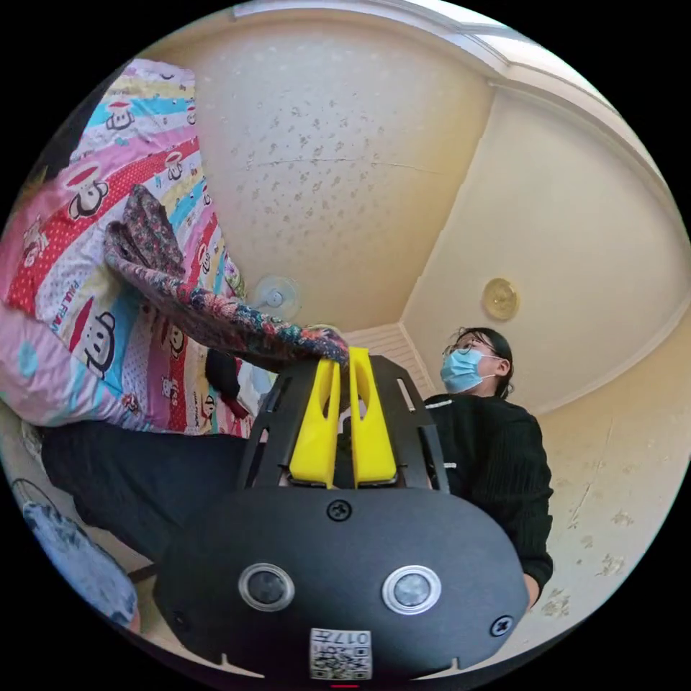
[request] Range to pixel (316, 247)? No need to be exact.
[reply] About 176 cm.
[request] Which of these two is further from the camera: pixel (451, 256), pixel (285, 209)?
[reply] Pixel (451, 256).
[request] With pixel (509, 294) as zero, what's the depth of pixel (371, 341)? No need to be exact.
[reply] About 167 cm.
[request] If I'm looking through this camera, how far away is pixel (179, 391)? No need to be exact.
[reply] About 59 cm.
